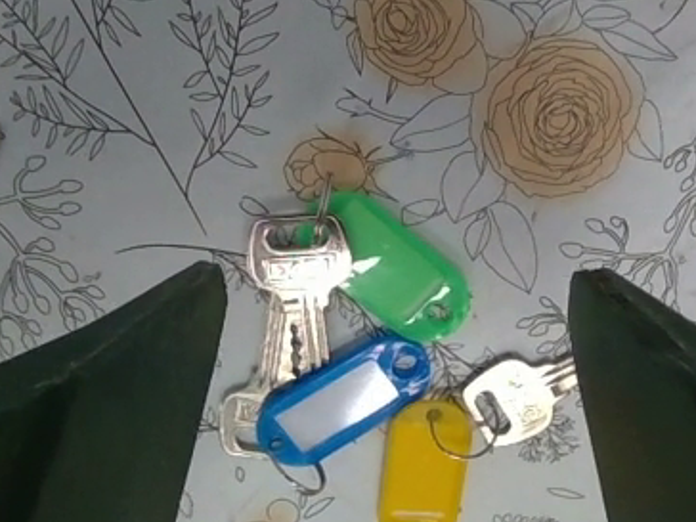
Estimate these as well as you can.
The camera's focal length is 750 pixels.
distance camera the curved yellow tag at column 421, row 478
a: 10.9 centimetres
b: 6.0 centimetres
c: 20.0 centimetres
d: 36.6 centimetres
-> c
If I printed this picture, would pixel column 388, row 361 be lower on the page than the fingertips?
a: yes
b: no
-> a
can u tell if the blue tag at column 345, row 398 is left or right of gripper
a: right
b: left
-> b
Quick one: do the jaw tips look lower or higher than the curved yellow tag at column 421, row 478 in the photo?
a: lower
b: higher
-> b
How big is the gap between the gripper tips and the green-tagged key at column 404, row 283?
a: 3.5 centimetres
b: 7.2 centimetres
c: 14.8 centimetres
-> a
